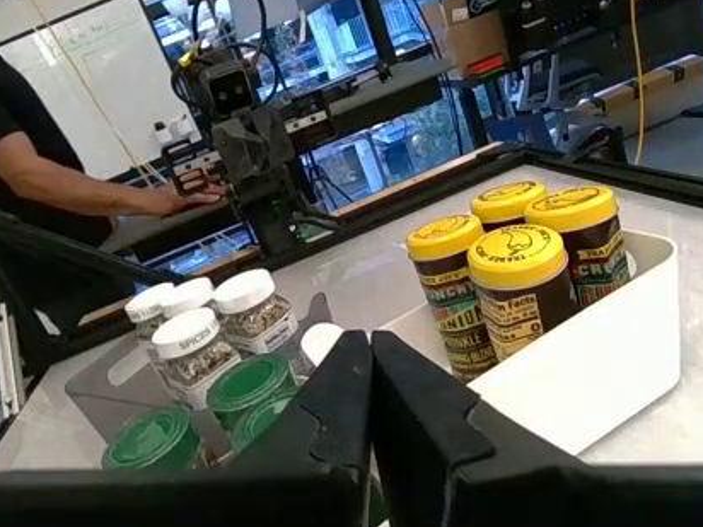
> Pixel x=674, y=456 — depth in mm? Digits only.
283
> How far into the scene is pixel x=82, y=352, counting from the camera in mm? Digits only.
746
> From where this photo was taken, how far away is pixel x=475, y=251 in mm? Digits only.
300
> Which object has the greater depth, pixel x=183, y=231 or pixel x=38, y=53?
pixel x=38, y=53
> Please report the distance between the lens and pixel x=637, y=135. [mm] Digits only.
3331
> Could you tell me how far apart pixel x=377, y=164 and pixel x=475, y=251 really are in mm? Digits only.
2826
